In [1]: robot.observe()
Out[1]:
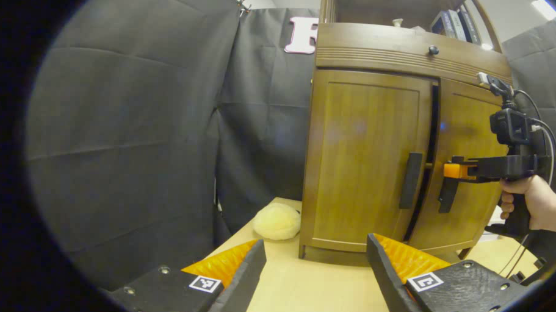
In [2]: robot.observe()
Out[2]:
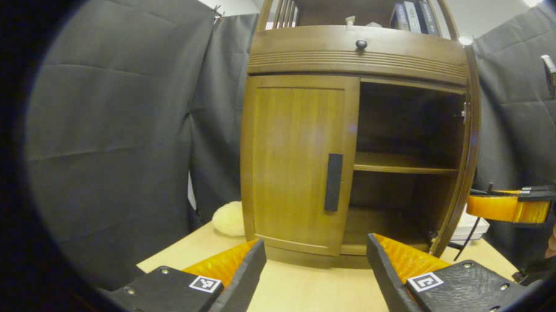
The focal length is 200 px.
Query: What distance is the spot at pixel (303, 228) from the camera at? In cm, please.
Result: Maybe 25.4 centimeters.
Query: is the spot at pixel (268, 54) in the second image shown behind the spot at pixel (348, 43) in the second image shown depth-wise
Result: yes
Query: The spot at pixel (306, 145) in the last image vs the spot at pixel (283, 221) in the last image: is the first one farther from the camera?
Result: no
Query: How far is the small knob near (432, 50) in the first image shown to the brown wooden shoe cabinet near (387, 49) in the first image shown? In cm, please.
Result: Estimated: 8.8 centimeters.
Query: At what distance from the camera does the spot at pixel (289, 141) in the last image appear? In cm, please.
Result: I'd estimate 22.9 centimeters.
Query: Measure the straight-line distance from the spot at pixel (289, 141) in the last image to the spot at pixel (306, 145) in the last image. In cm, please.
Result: Looks like 2.1 centimeters.
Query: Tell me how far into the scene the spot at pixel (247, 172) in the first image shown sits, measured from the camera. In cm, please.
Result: It's about 94.8 centimeters away.
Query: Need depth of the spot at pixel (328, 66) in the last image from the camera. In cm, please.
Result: It's roughly 19.4 centimeters from the lens.
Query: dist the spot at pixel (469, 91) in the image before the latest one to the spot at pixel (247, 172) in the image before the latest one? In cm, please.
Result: That's roughly 91.7 centimeters.
